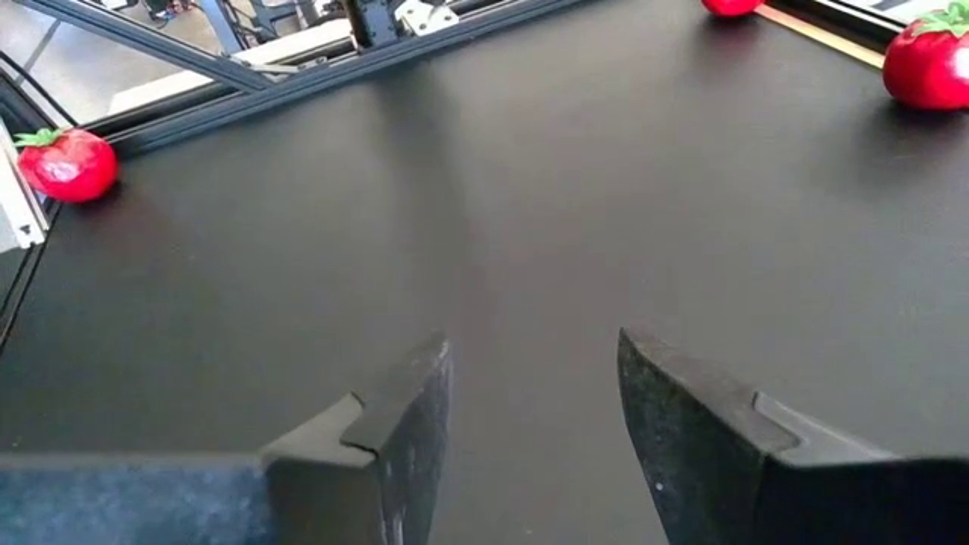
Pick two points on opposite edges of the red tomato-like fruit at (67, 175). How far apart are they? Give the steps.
True span ≈ 6.3 cm
Endpoints: (67, 130), (67, 200)
Span in the image = 200 - 130 = 70 px
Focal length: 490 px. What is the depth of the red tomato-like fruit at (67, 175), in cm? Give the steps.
Depth = focal length * true span / span in the image = 490 * 6.3 / 70 = 44.1 cm
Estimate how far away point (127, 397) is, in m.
0.305
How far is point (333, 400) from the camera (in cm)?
27.8
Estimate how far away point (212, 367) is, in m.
0.309
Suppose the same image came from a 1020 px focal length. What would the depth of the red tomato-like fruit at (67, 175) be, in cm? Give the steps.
Depth = focal length * true span / span in the image = 1020 * 6.3 / 70 = 91.8 cm
